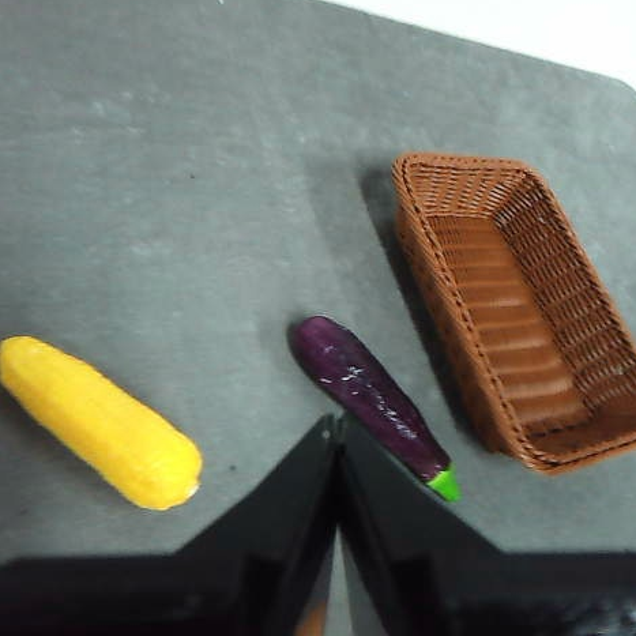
the eggplant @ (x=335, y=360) z-depth	431 mm
